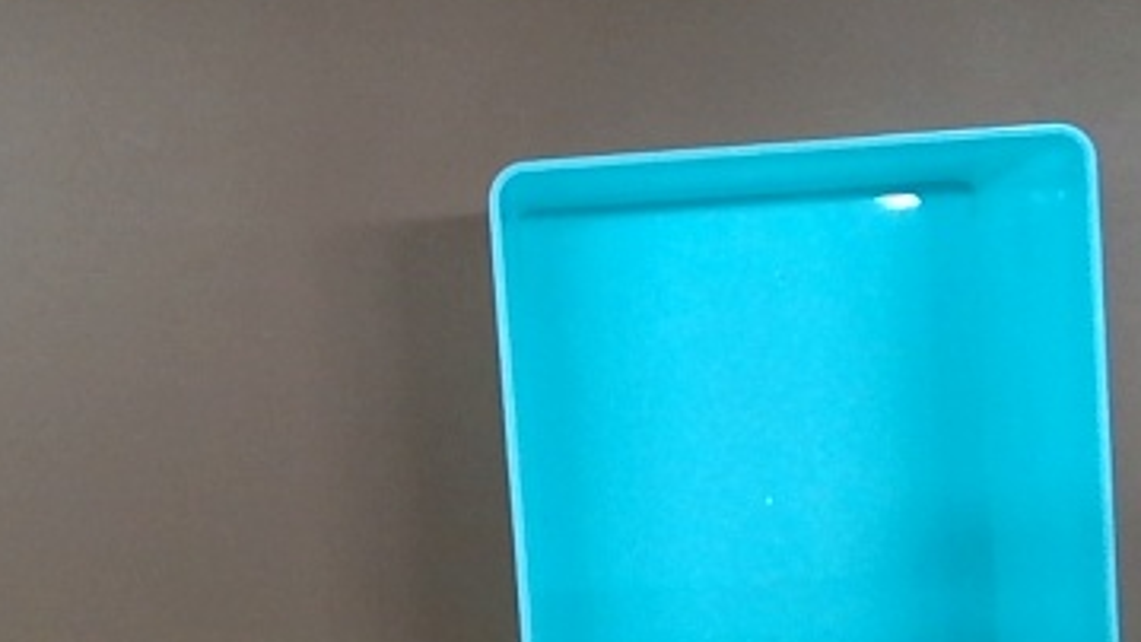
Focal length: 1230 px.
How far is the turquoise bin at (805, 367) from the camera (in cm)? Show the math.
True size ≈ 26.1 cm
Opposite edges: (515, 558), (1111, 516)
Size in the image = √((1111 − 515)² + (558 − 516)²) = 597 px
Distance = focal length × true size / size in the image = 1230 × 26.1 / 597 = 53.8 cm
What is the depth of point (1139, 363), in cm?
58.9
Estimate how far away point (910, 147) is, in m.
0.50
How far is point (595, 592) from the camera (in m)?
0.59
